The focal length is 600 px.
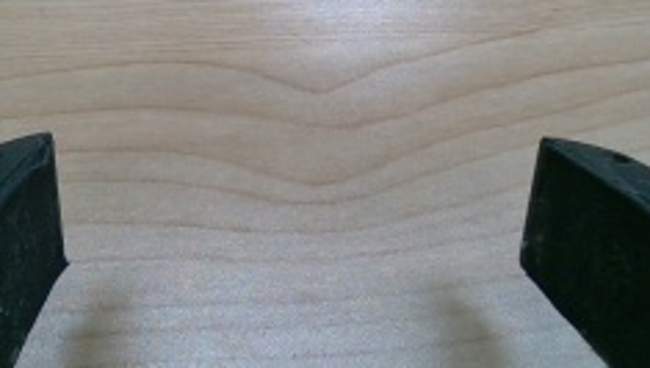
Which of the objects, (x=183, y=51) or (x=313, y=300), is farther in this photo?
(x=183, y=51)

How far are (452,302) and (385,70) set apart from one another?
5.7 centimetres

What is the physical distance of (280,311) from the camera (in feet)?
0.367

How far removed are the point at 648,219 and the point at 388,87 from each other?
78 millimetres

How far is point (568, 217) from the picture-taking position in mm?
85

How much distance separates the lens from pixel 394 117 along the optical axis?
0.138 m

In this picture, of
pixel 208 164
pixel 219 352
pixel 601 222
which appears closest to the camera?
pixel 601 222

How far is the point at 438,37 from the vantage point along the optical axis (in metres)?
0.152

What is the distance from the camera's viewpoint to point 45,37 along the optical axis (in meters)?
0.141

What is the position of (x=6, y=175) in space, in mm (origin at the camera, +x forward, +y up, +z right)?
(77, 1, -44)

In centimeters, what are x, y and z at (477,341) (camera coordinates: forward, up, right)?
(11.3, -2.8, 2.6)

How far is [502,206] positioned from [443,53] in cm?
4.2

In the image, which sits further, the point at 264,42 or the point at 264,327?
the point at 264,42

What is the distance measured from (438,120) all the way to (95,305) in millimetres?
83

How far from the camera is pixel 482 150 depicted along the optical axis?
5.33 inches

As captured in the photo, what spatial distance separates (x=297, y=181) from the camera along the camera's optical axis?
0.416ft

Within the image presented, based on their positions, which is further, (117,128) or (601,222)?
(117,128)

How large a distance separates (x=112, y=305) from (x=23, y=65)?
67 millimetres

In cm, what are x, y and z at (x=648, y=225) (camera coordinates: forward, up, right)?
(7.2, -0.4, 3.5)

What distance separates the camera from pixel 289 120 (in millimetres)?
135

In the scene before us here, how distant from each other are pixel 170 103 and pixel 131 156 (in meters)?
0.016

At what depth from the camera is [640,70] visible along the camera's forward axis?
0.499 ft

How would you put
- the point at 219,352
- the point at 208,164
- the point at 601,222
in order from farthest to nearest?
1. the point at 208,164
2. the point at 219,352
3. the point at 601,222
